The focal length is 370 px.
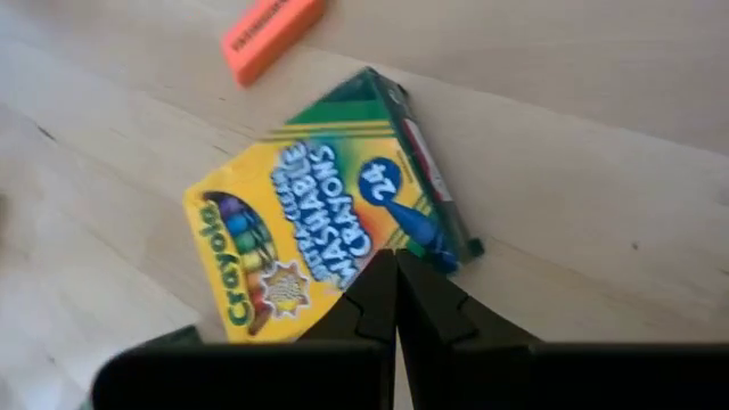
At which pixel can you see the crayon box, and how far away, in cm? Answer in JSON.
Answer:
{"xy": [319, 235], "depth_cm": 12.5}

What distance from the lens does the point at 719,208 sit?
102 mm

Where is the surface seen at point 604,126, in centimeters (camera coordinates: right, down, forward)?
(7.4, -2.3, 11.3)

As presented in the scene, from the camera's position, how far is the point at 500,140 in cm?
12.6

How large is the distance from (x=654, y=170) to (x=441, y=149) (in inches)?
2.51

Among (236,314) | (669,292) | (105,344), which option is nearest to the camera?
(669,292)

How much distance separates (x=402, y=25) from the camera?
0.141 meters

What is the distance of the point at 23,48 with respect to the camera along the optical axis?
26.2cm

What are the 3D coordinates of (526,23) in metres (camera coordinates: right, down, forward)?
(0.055, -0.060, 0.123)

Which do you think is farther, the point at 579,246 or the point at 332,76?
the point at 332,76

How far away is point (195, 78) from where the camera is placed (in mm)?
189

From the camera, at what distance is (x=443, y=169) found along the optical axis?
134mm

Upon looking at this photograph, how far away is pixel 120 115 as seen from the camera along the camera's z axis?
0.707ft

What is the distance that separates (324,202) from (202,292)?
0.102 meters

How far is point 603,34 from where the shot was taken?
11.3cm

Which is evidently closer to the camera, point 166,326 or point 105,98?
point 166,326

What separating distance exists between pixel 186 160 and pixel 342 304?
15.4 cm
